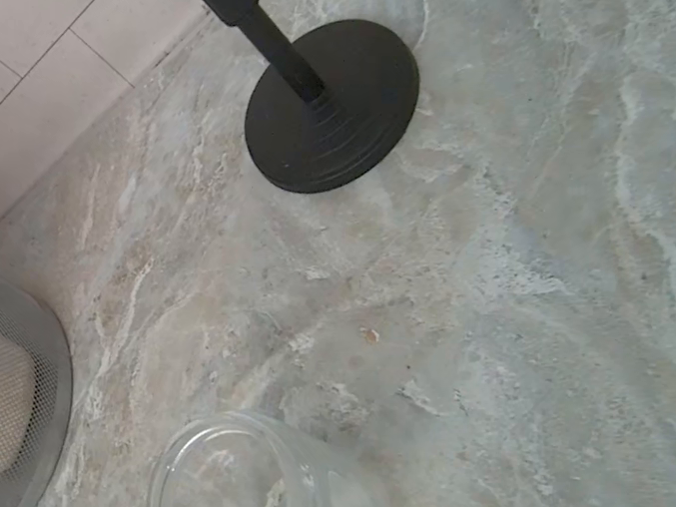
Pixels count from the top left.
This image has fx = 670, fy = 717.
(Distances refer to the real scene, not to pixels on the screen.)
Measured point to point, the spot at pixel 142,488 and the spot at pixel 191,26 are 14.4 inches apart.
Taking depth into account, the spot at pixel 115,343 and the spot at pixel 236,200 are 5.3 inches apart.
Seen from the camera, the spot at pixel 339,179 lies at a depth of 17.5 inches.
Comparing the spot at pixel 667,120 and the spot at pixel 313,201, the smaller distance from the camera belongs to the spot at pixel 667,120.
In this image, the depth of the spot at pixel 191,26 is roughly 23.0 inches.
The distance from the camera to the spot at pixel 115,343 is 19.1 inches.
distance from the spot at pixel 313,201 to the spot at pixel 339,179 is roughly 0.9 inches
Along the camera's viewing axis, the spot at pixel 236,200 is 19.1 inches out.
